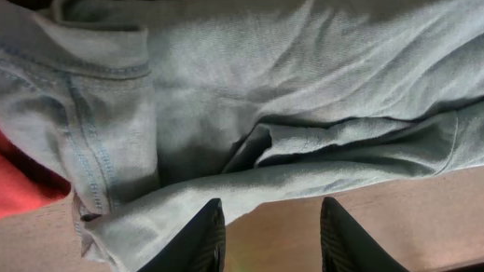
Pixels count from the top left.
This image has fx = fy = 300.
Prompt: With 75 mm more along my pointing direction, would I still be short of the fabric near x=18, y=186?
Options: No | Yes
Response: No

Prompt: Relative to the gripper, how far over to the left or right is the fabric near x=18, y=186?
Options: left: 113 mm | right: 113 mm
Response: left: 113 mm

